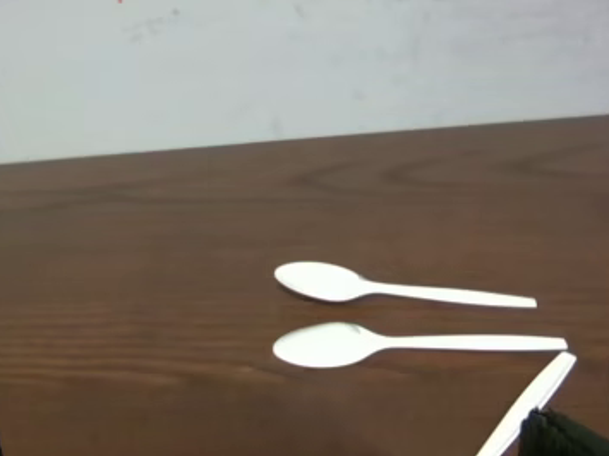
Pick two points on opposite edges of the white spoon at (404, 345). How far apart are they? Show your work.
Physical size ~ 17.0 cm
Edge pixels: (273, 345), (566, 345)
Apparent size = 566 - 273 = 293 px
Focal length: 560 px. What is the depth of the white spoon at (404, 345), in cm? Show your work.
Distance from the camera = focal length * physical size / apparent size = 560 * 17.0 / 293 = 32.5 cm
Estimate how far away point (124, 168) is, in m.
0.60
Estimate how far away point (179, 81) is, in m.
0.57
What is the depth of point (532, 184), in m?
0.47
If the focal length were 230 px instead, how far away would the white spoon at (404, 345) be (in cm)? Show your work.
Distance from the camera = focal length * physical size / apparent size = 230 * 17.0 / 293 = 13.3 cm
